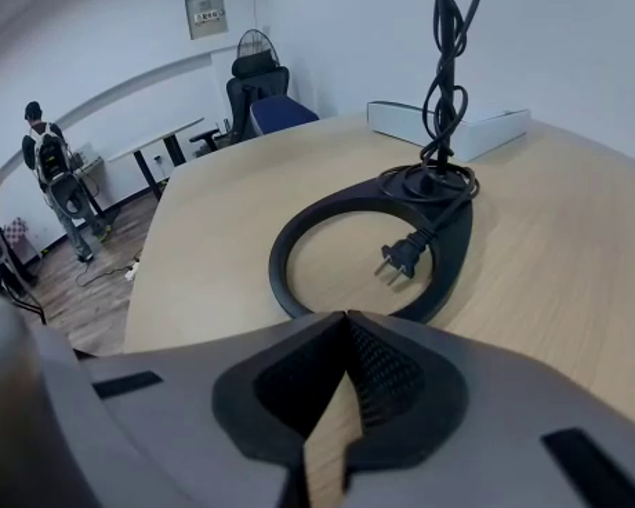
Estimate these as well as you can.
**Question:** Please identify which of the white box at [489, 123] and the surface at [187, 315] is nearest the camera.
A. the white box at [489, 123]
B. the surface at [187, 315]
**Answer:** B

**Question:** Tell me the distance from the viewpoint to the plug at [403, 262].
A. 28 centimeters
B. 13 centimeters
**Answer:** B

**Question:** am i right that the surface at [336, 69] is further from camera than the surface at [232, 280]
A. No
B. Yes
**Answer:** B

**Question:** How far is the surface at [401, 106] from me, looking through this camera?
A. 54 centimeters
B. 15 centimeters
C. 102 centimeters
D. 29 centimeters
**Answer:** D

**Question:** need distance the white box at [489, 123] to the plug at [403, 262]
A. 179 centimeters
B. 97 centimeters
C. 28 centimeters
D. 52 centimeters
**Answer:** C

